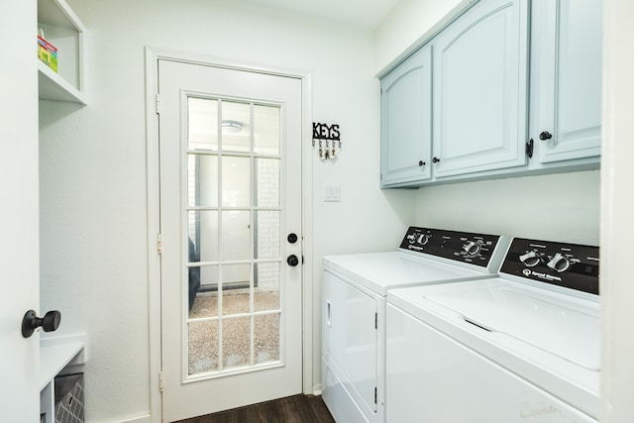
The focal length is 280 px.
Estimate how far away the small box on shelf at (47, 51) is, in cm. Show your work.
Opposite edges: (38, 35), (57, 72)
True span ≈ 19.1 cm
Span in the image = √((57 - 38)² + (72 - 35)²) = 42 px
Depth = focal length · true span / span in the image = 280 · 19.1 / 42 = 127.3 cm
